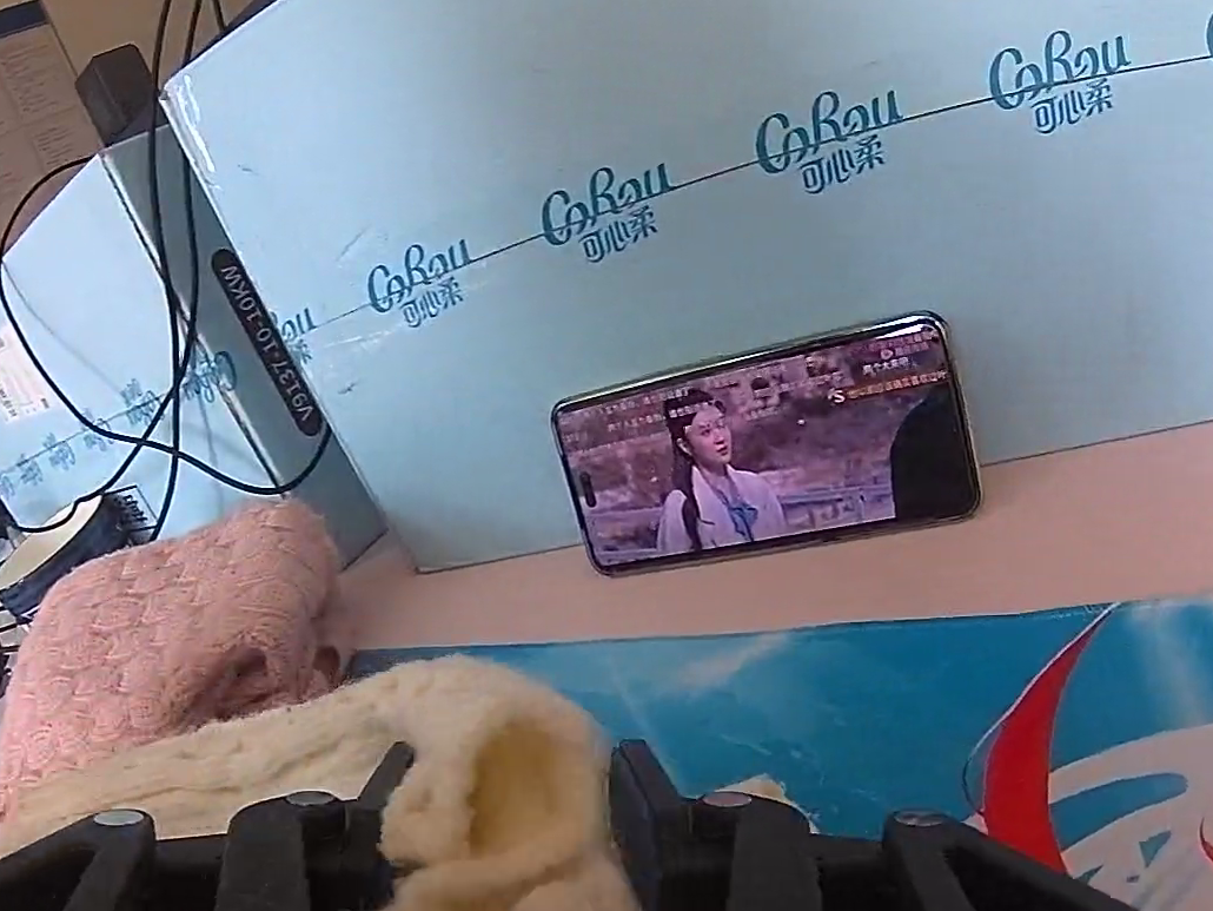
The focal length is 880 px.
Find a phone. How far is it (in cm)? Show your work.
Pixel: (836, 434)
Edge pixels: (745, 356), (787, 547)
Size in pixels = √((787 − 745)² + (547 − 356)²) = 196 px
Actual size ≈ 7.4 cm
Distance = focal length × actual size / size in pixels = 880 × 7.4 / 196 = 33.2 cm
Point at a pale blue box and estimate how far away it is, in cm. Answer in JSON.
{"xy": [908, 40], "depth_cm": 23.3}
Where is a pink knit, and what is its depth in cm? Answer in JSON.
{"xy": [156, 641], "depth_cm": 36.2}
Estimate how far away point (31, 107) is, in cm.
201.5
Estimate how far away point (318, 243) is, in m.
0.36
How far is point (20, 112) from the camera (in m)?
1.99
